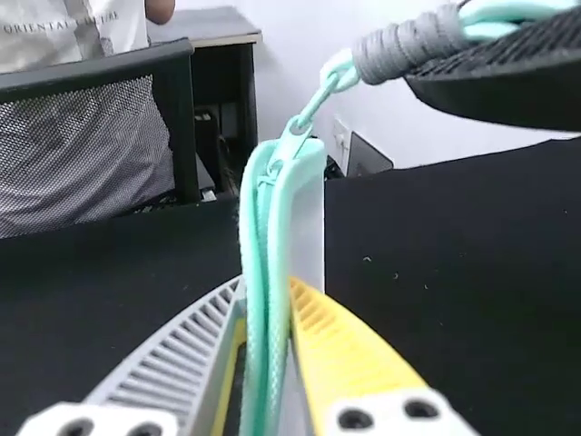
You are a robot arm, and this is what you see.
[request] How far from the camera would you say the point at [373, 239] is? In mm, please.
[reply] about 485mm
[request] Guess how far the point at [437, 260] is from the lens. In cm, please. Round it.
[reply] about 45cm
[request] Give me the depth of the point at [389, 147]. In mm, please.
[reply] about 1265mm
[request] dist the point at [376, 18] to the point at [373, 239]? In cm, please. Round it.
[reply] about 96cm
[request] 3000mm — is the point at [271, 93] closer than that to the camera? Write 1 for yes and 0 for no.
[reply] 1
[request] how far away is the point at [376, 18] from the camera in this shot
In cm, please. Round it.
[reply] about 122cm
